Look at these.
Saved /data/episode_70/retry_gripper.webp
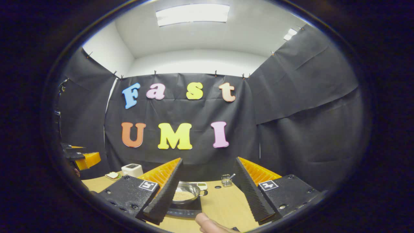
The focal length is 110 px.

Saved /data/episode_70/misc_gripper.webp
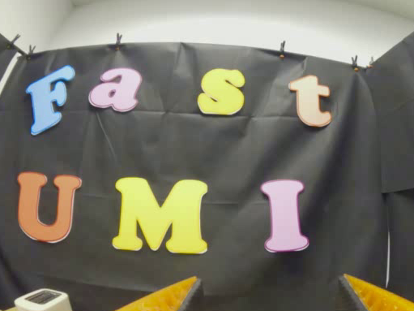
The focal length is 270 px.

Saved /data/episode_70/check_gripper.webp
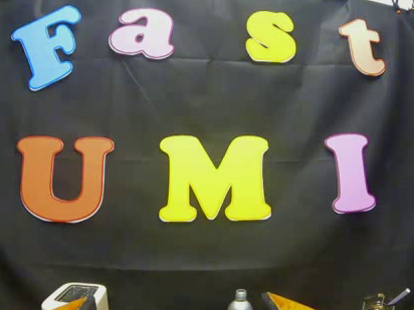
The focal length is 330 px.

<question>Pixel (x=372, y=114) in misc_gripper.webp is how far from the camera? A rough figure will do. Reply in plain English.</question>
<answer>I'd say 41 inches.</answer>
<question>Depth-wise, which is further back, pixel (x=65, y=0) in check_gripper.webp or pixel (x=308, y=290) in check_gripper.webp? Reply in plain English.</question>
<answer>pixel (x=65, y=0) in check_gripper.webp</answer>
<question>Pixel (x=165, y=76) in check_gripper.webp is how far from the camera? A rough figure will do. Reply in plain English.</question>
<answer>It's 40 inches away.</answer>
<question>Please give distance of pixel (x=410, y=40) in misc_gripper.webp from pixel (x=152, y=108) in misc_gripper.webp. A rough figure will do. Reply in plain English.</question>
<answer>Estimated: 47 inches.</answer>
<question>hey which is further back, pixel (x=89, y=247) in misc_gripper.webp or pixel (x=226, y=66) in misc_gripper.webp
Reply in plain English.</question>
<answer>pixel (x=226, y=66) in misc_gripper.webp</answer>
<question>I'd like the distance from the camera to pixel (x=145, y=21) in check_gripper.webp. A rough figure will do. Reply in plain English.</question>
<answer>Close to 42 inches.</answer>
